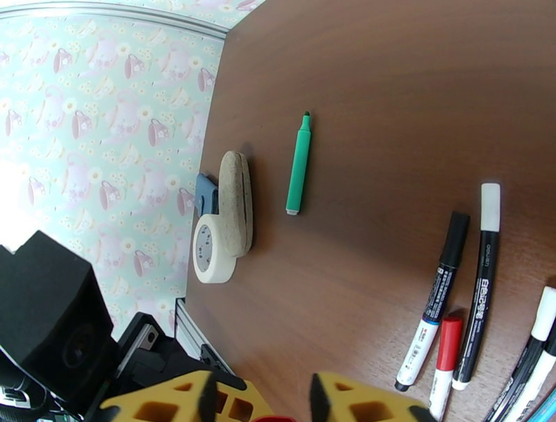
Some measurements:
Along the gripper's own axes, the green pen is offset from the fingertips by three centimetres right, one centimetre up and twenty-six centimetres forward.
Along the tool axis, the tape roll sits beyond the tool tip by thirty-five centimetres.
The TCP must translate sideways to align with the tape roll, by ten centimetres left.
